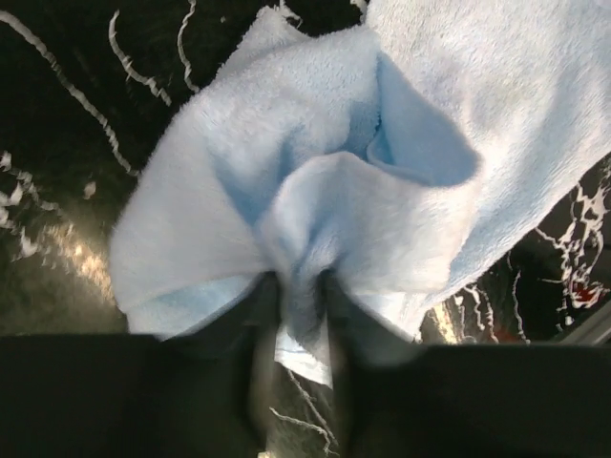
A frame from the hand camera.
depth reading for the spot at pixel <530, 239>: 27.9 cm
true distance the spot at pixel <370, 236> to the spot at pixel <50, 141>: 14.0 cm
the spot at pixel <319, 122> depth: 15.2 cm
the spot at pixel <309, 297> camera range: 13.3 cm
the spot at pixel <410, 369> depth (from camera): 4.9 cm
the spot at pixel <50, 141> depth value: 15.7 cm
the spot at pixel <520, 176> camera distance: 21.5 cm
depth of the spot at pixel <370, 236>: 13.2 cm
